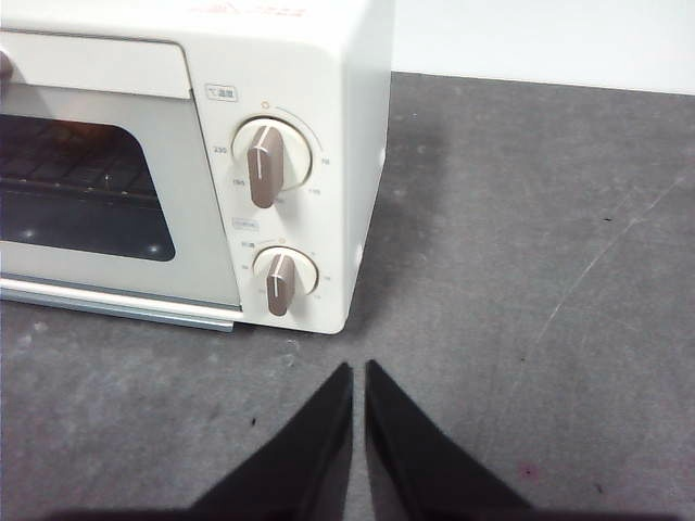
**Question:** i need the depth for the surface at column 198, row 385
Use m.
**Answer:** 0.309 m

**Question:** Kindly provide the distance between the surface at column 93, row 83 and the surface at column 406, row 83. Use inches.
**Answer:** 19.3 in

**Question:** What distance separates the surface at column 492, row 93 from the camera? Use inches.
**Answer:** 24.6 in

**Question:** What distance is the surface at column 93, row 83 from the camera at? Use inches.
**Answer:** 8.3 in

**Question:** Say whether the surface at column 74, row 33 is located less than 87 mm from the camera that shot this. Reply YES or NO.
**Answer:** NO

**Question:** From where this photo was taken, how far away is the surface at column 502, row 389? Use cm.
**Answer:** 31.2 cm

